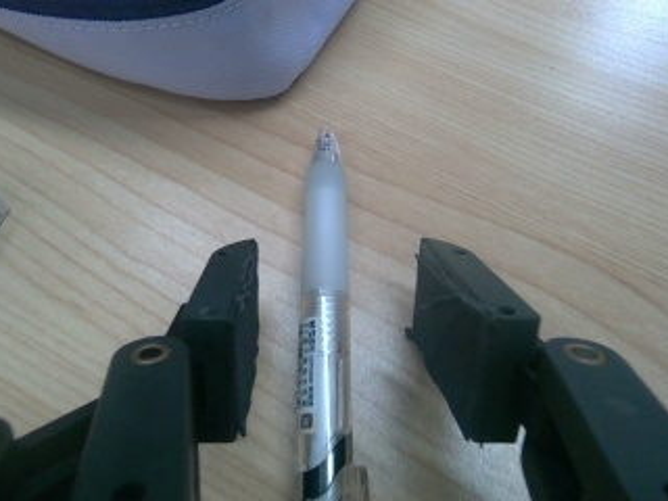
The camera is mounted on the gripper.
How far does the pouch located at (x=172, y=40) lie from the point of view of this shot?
Around 117 millimetres.

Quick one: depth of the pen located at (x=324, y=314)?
Close to 105 millimetres.

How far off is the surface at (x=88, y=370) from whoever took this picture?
Somewhere near 103 millimetres.

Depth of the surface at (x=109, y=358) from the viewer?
I'd estimate 105 millimetres.

